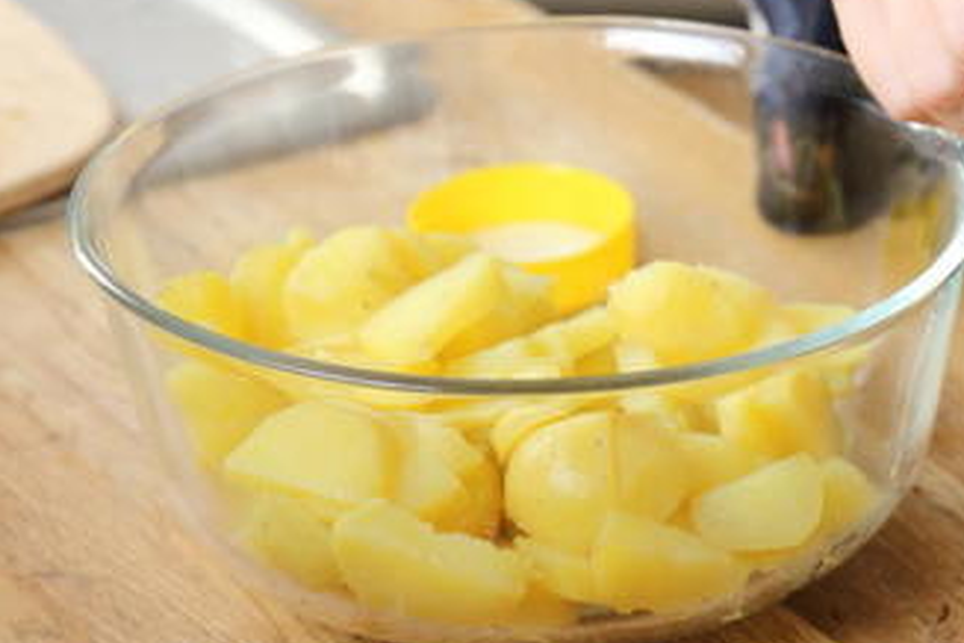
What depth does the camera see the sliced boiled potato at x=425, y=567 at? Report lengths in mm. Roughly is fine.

865

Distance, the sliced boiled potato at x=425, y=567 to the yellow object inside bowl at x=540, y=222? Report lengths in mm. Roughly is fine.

225

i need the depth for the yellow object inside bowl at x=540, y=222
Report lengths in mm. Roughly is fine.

1077

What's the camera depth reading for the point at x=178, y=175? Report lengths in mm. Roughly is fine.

1039

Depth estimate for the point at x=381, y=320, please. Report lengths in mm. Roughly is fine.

930

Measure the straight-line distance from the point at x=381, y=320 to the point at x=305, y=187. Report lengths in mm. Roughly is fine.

167

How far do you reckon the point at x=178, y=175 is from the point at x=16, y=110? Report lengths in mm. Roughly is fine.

147

